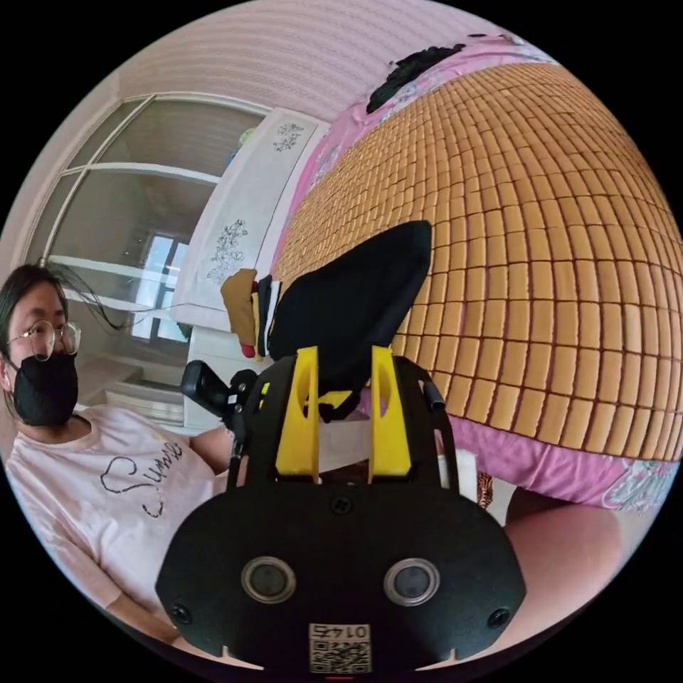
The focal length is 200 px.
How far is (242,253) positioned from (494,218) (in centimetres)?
129.2

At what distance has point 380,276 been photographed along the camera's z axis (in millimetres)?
306

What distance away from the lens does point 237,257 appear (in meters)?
1.073

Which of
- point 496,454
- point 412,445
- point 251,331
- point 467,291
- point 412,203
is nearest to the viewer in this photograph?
point 412,445

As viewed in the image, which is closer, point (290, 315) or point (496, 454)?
point (496, 454)

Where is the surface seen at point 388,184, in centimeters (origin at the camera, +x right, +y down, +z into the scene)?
(10.5, -36.7, 35.4)

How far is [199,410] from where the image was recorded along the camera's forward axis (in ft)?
4.159

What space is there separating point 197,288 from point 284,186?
0.902 meters

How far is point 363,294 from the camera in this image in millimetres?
333

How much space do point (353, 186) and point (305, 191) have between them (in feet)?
2.588

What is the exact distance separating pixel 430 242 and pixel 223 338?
140.0 cm

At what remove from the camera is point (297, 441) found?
6.7cm

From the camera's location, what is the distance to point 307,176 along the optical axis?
1047 mm

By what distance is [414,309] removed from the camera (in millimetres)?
260

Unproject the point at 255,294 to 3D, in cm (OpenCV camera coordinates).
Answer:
(-38.1, -23.6, 80.8)

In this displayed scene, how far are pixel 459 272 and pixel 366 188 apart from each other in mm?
394

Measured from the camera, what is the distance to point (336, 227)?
0.508 metres

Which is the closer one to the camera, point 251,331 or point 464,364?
point 464,364

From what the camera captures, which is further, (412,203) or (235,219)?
(235,219)

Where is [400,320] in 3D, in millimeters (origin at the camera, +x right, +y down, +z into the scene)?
(78, -37, 261)

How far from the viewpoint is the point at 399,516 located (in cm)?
4.0

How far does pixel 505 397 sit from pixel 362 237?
0.392m

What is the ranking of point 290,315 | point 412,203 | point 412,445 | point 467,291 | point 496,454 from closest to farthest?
point 412,445
point 496,454
point 467,291
point 412,203
point 290,315
